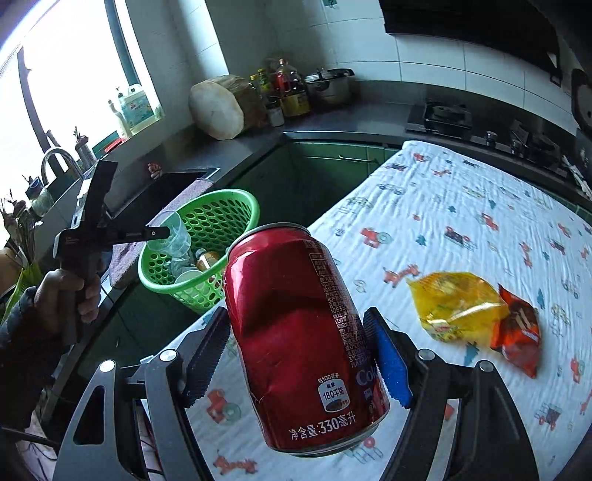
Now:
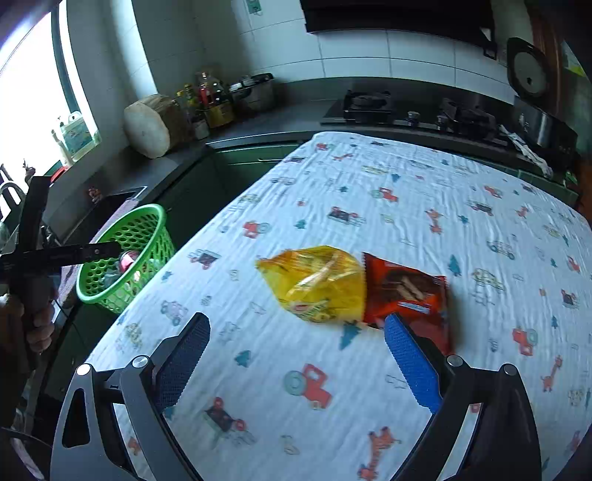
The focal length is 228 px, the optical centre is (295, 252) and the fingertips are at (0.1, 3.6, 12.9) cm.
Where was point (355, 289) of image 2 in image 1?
[491, 316]
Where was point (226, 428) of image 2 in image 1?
[354, 446]
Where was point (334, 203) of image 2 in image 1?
[447, 222]
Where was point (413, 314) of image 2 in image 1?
[529, 341]
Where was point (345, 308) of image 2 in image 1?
[470, 331]
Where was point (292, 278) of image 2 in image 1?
[430, 298]
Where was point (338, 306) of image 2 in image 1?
[468, 328]
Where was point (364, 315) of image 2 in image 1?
[495, 341]
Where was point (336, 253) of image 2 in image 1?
[478, 281]
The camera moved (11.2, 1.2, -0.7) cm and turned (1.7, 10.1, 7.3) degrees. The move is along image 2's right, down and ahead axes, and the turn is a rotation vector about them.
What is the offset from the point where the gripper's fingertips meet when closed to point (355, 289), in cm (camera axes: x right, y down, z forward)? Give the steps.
In image 1: (491, 316)
Lens distortion: too large to triangulate
Depth ≈ 18.3 cm
Right of the camera ≈ 5.0 cm
Down from the camera ≈ 3.1 cm
From the fingertips = (right, down, depth) - fingertips = (5.0, 3.1, 18.3) - (0.1, 3.6, 12.9) = (4.9, -0.5, 5.4) cm
Between the fingers? no
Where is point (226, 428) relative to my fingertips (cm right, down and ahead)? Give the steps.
In image 1: (354, 446)
Lens distortion: too large to triangulate
Depth ≈ 15.5 cm
Right of the camera ≈ -6.3 cm
Down from the camera ≈ 16.1 cm
From the fingertips = (right, down, depth) - fingertips = (-6.3, 16.1, 15.5) - (0.1, 3.6, 12.9) = (-6.4, 12.5, 2.6) cm
Between the fingers? no
